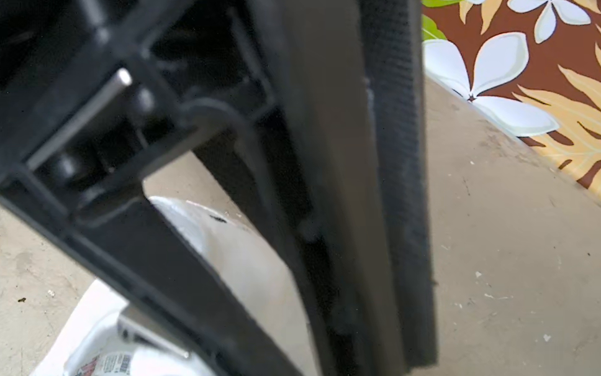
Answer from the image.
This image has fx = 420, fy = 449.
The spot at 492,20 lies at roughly 673mm from the camera.
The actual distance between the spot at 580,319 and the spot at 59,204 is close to 546mm.
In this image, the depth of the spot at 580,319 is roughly 503mm.
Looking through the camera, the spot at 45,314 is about 336mm away.
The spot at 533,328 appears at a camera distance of 478mm.
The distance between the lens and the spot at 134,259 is 72mm.
